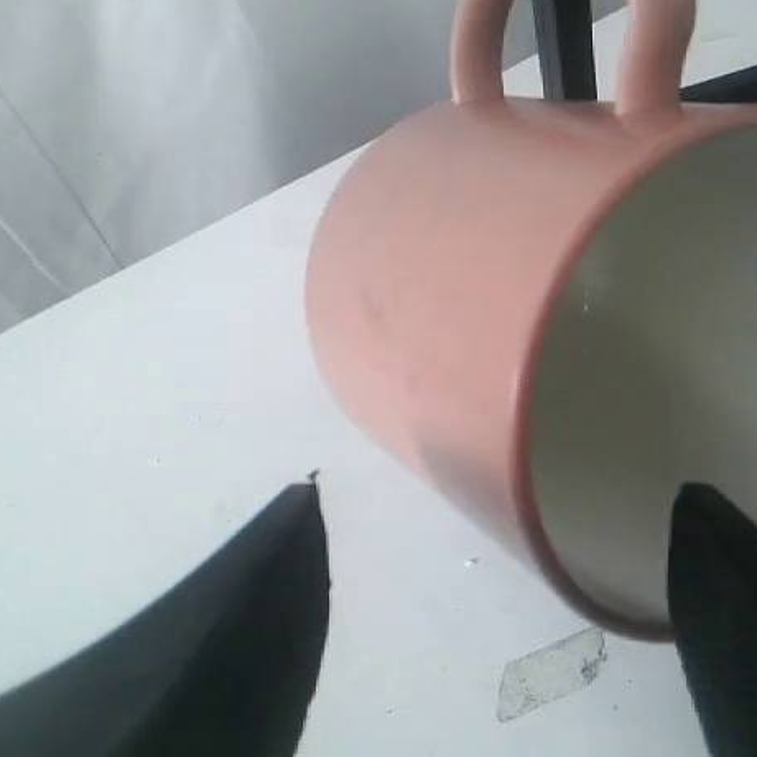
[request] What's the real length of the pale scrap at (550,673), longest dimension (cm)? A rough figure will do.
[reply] 5 cm
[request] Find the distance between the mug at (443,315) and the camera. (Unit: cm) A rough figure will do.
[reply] 12 cm
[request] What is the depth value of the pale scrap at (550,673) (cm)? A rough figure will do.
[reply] 33 cm
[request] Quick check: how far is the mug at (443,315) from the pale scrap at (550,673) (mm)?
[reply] 259 mm
